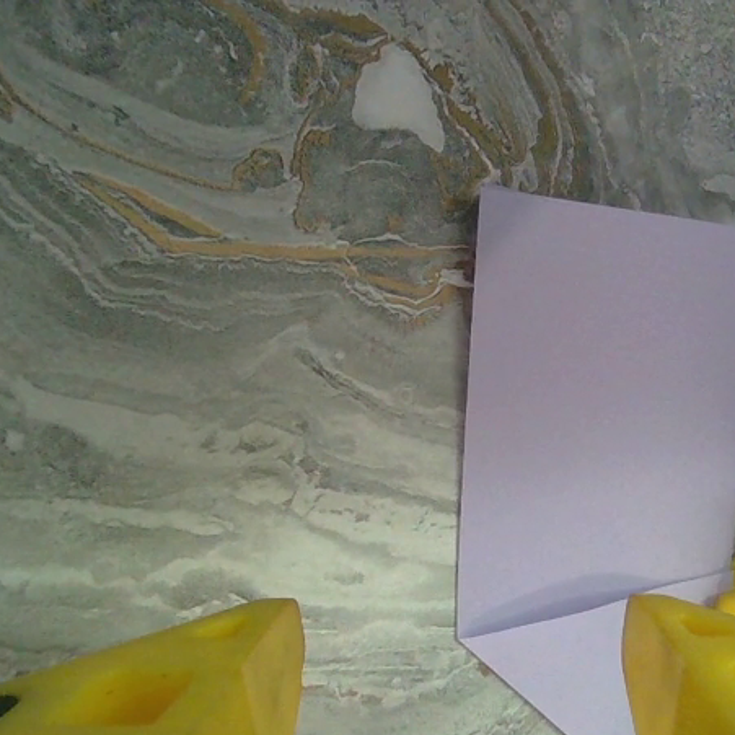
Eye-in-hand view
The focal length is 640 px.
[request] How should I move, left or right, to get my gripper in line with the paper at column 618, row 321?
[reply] Right.
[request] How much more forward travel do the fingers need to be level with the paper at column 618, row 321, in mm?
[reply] 96 mm.
